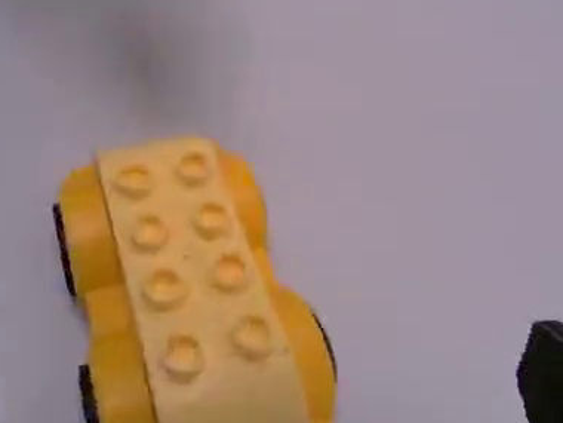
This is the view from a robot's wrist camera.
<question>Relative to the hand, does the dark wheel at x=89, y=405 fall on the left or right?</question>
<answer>left</answer>
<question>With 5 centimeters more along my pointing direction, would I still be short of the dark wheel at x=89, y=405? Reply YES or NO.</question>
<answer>NO</answer>
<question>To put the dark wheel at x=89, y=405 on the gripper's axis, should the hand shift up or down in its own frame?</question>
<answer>down</answer>
